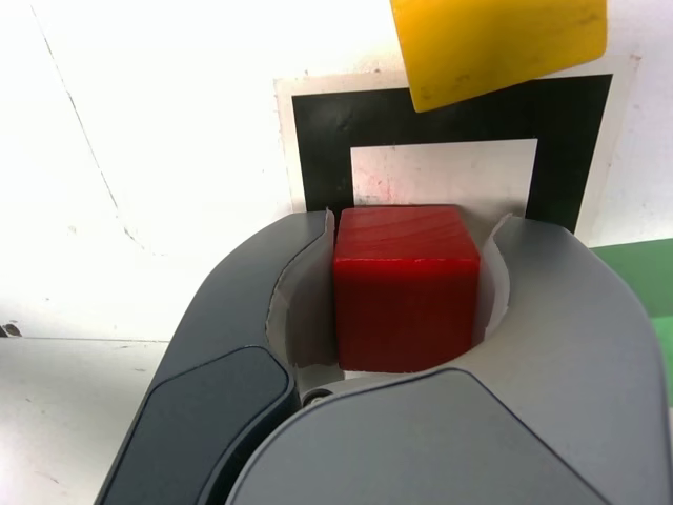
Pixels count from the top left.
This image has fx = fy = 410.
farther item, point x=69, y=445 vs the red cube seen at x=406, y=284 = Point x=69, y=445.
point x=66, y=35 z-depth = 0.132 meters.
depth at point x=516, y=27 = 0.084 meters.
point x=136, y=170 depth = 0.155 meters.
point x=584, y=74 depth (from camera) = 0.122 meters.
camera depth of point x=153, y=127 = 0.146 meters.
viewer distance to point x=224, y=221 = 0.162 meters.
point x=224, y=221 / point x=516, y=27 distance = 0.118 meters.
